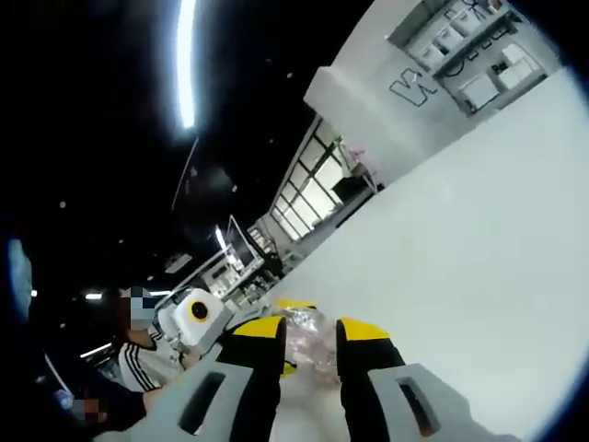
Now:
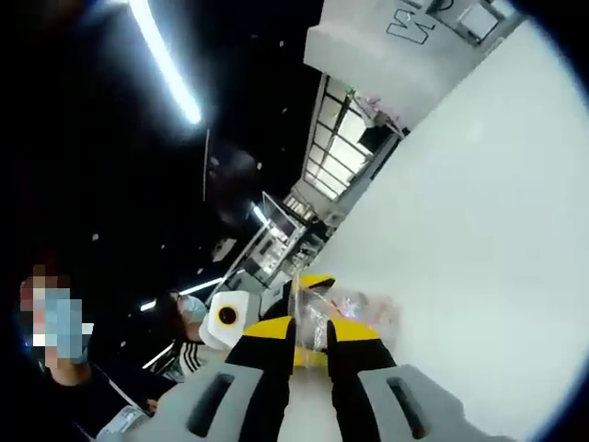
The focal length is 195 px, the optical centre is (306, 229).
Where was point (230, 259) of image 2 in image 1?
[182, 274]
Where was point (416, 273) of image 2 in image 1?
[370, 315]
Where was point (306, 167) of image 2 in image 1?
[275, 202]
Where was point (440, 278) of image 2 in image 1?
[394, 320]
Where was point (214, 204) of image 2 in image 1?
[181, 216]
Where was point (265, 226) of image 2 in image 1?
[223, 252]
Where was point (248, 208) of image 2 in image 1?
[211, 228]
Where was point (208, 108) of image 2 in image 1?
[203, 117]
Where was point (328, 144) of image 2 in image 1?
[302, 184]
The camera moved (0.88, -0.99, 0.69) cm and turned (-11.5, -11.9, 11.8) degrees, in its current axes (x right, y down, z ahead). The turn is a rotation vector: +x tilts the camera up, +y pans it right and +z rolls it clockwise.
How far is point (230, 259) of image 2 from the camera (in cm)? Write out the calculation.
In image 1: (182, 274)
Lens distortion: too large to triangulate
Depth by eye ≈ 554.1 cm
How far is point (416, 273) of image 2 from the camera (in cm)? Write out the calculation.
In image 1: (370, 315)
Lens distortion: too large to triangulate
Depth by eye ≈ 17.9 cm
